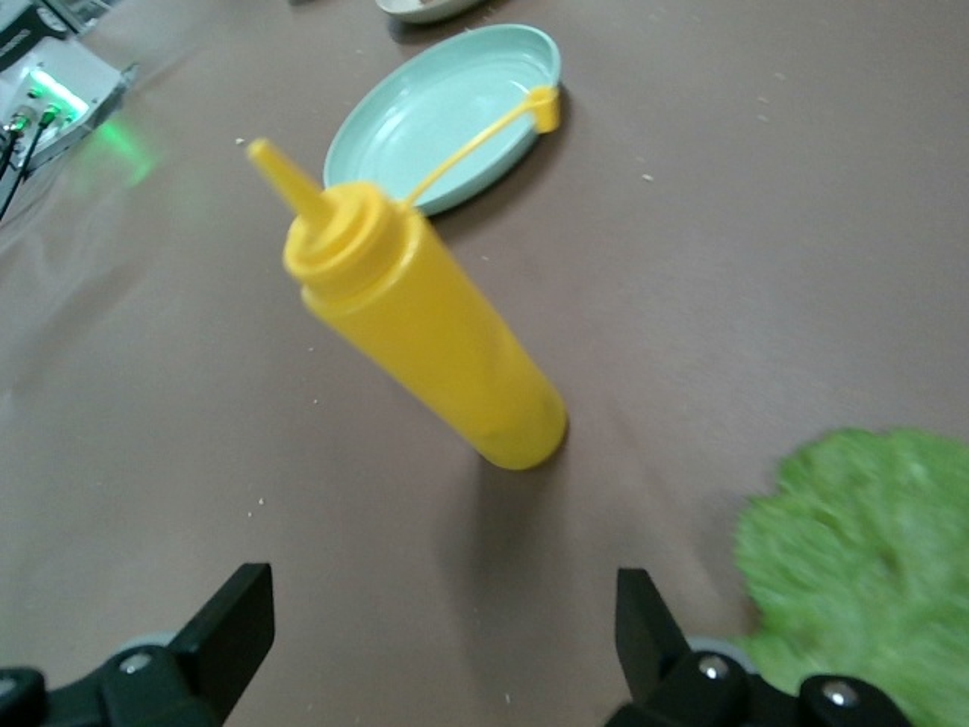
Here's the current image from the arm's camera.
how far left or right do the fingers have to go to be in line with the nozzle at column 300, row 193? Left 4.2 centimeters
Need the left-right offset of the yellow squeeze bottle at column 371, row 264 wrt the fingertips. Left 2.3 centimeters
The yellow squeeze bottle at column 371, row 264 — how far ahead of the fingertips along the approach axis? 1.9 centimeters
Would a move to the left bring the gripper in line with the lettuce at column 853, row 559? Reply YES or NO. NO
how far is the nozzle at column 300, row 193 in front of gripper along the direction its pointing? 1.3 centimeters
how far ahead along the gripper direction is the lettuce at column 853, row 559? 2.8 centimeters
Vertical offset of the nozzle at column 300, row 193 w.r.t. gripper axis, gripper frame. Up 10.7 centimeters
